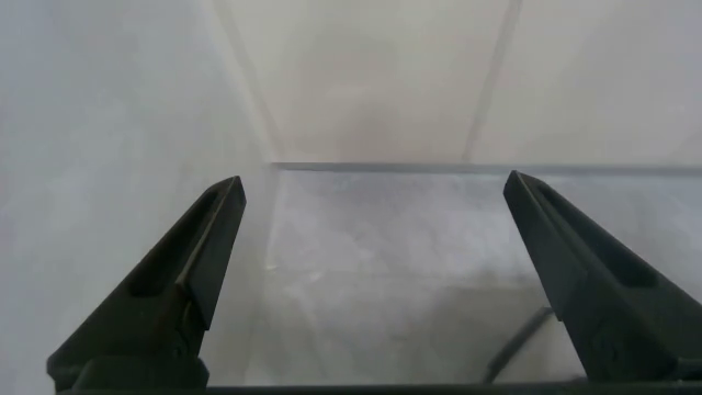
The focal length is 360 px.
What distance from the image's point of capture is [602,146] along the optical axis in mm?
694

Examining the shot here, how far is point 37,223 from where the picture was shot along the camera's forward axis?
0.971ft

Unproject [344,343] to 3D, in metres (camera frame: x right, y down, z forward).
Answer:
(-0.009, 0.285, 0.716)

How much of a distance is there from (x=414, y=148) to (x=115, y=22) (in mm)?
515

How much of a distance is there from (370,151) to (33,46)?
531 millimetres

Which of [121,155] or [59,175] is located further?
[121,155]

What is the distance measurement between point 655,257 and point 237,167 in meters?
0.873

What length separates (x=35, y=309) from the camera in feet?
0.968

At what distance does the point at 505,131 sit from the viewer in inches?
26.14

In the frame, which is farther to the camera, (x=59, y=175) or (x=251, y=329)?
(x=251, y=329)

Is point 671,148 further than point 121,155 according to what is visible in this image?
Yes

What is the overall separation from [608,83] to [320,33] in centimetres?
44.9

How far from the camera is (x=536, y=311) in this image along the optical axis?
72.4 cm

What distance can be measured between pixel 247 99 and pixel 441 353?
0.596 m

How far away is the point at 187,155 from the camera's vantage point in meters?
0.490

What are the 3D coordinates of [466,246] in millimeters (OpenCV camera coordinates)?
(259, 101, 799)

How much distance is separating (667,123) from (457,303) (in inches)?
19.56

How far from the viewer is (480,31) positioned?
484mm

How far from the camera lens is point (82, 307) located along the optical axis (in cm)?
33.8

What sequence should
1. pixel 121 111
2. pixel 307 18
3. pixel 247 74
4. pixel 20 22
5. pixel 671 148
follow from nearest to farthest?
1. pixel 20 22
2. pixel 121 111
3. pixel 307 18
4. pixel 247 74
5. pixel 671 148

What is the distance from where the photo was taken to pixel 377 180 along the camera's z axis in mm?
888

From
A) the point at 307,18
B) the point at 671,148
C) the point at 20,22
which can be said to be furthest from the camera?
the point at 671,148

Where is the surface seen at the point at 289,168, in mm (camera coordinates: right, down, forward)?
(-150, -80, 893)
